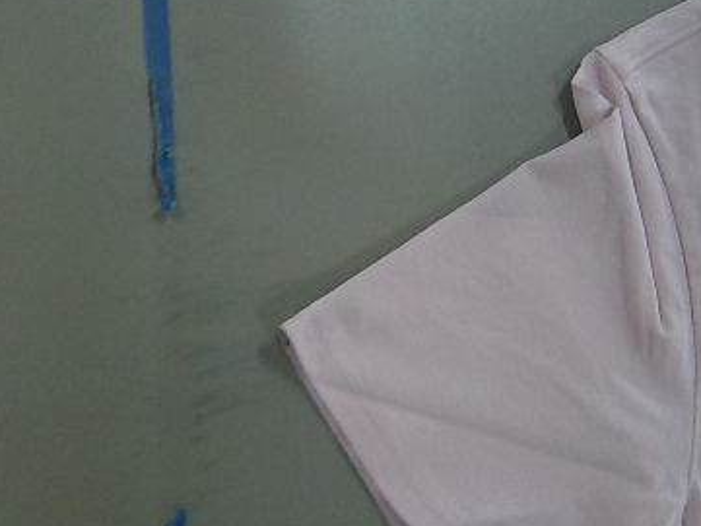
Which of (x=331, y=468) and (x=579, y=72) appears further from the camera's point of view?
(x=579, y=72)

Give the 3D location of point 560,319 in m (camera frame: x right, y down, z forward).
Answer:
(0.082, 0.022, 0.363)

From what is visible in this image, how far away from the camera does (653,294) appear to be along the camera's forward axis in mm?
373

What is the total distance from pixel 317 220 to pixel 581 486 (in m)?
0.144

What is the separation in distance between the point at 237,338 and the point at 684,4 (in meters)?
0.245

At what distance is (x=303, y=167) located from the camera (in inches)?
13.56

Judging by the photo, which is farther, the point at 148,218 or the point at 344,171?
the point at 344,171

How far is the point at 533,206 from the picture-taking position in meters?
0.366

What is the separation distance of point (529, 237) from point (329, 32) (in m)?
0.114

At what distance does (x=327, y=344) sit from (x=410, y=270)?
44 mm

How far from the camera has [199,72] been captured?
0.338 meters

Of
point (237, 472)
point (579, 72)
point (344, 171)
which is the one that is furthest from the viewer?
point (579, 72)

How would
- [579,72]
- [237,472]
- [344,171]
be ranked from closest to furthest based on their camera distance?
[237,472] → [344,171] → [579,72]

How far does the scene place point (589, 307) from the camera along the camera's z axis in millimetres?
366

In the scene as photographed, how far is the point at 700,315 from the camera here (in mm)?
379

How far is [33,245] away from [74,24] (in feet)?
0.277

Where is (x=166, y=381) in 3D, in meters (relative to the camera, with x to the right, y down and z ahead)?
(-0.066, 0.042, 0.320)

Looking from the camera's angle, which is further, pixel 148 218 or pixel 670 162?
pixel 670 162

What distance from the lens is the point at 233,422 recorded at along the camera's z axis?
0.325 meters

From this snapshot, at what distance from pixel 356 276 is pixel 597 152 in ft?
0.382

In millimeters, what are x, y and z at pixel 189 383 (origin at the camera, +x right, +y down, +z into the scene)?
(-58, 43, 322)

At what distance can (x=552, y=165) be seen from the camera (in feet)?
1.214

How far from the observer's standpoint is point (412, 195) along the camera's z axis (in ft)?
1.167
